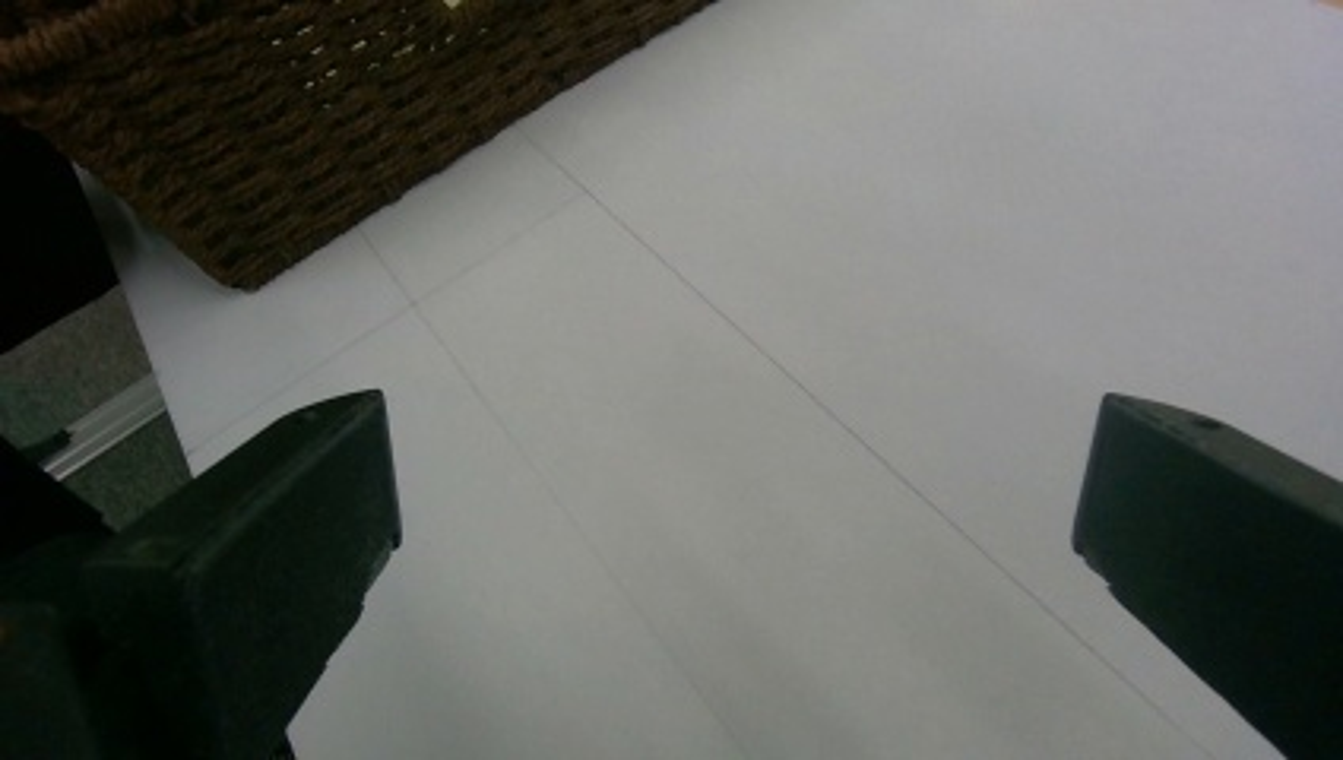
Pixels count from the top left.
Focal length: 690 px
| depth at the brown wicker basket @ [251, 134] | 0.272 metres |
